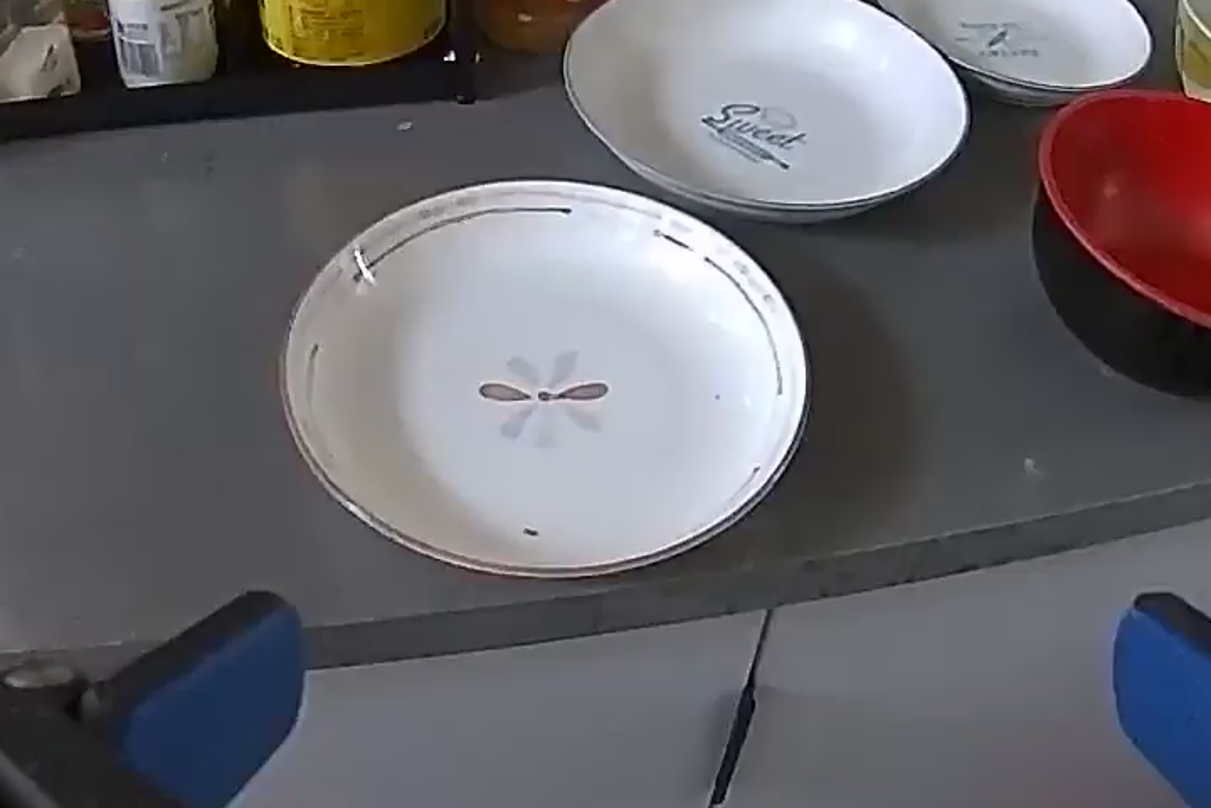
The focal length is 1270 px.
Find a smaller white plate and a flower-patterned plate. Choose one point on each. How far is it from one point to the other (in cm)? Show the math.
Smaller white plate: pixel (1010, 17), depth ≈ 75.6 cm
Flower-patterned plate: pixel (547, 379), depth ≈ 49.6 cm
Offset across the image ≈ 32.2 cm
Depth offset = 75.6 − 49.6 = 26.0 cm
Straight-line distance = √(offset across the image² + depth offset²) = √(32.2² + 26.0²) = 41.4 cm
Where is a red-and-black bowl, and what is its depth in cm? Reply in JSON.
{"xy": [1208, 241], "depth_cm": 58.8}
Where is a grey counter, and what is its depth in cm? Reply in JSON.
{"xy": [56, 362], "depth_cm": 48.2}
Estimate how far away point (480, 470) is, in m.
0.464
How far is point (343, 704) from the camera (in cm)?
47.4
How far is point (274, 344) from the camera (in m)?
0.507
